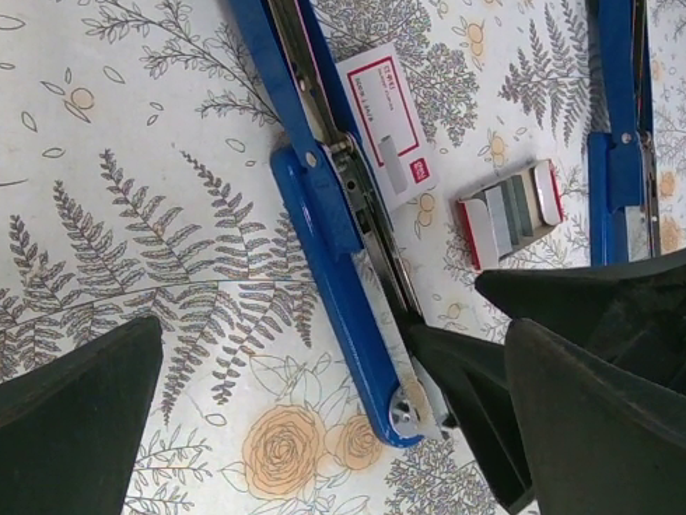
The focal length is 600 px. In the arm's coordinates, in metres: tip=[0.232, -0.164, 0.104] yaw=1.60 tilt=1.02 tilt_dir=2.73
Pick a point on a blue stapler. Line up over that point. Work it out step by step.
Blue stapler: at (321, 171)
Going straight down, the gripper lands at: (190, 305)
Gap right in the picture: about 0.043 m
Gap up in the picture: about 0.052 m
Picture right, in the arm's axes = (cos(yaw), sin(yaw)) = (cos(1.60), sin(1.60)) = (-0.029, 1.000)
Picture up, in the arm's axes = (-sin(yaw), cos(yaw)) = (-1.000, -0.029)
Move = gap right * picture right + gap up * picture up = 0.043 * (-0.029, 1.000) + 0.052 * (-1.000, -0.029) = (-0.053, 0.041) m
Target = tip + move = (0.232, -0.164) + (-0.053, 0.041) = (0.179, -0.123) m
Distance to move = sqrt((-0.053)^2 + 0.041^2) = 0.067 m
Lined up before the move (within 0.02 m)? 0.067 >= 0.02, so no
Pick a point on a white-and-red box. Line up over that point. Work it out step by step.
White-and-red box: at (395, 147)
Going straight down, the gripper lands at: (190, 305)
Gap right in the picture: about 0.090 m
Gap up in the picture: about 0.067 m
Picture right, in the arm's axes = (cos(yaw), sin(yaw)) = (cos(1.60), sin(1.60)) = (-0.029, 1.000)
Picture up, in the arm's axes = (-sin(yaw), cos(yaw)) = (-1.000, -0.029)
Move = gap right * picture right + gap up * picture up = 0.090 * (-0.029, 1.000) + 0.067 * (-1.000, -0.029) = (-0.070, 0.088) m
Target = tip + move = (0.232, -0.164) + (-0.070, 0.088) = (0.162, -0.076) m
Distance to move = sqrt((-0.070)^2 + 0.088^2) = 0.112 m
Lined up before the move (within 0.02 m)? 0.112 >= 0.02, so no
